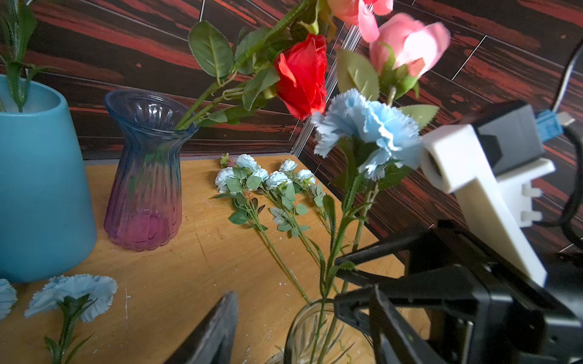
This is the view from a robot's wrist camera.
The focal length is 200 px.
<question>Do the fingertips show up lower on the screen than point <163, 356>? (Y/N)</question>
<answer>N</answer>
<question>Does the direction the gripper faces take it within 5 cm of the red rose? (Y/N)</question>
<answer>N</answer>
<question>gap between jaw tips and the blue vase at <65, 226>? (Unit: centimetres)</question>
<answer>30.5 cm</answer>
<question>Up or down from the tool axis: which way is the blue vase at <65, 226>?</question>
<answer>down</answer>
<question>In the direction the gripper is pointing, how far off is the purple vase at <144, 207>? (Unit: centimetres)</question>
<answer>18.4 cm</answer>
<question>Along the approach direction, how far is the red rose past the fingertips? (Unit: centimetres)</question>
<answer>13.4 cm</answer>
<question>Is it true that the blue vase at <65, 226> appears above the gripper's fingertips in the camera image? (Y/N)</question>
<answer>Y</answer>
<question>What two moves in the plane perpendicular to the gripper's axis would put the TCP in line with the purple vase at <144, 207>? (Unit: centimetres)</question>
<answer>22.0 cm left; 7.2 cm down</answer>
